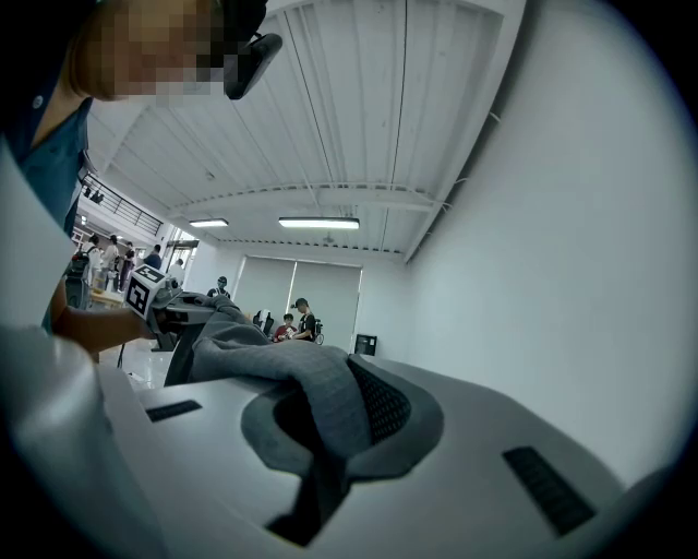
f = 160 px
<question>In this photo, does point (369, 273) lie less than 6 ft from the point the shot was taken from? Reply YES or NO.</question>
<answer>NO</answer>
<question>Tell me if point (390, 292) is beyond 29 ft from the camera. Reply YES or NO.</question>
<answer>NO</answer>
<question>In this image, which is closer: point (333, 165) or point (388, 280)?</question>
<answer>Point (333, 165)</answer>
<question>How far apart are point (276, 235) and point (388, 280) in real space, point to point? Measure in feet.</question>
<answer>9.3 ft</answer>
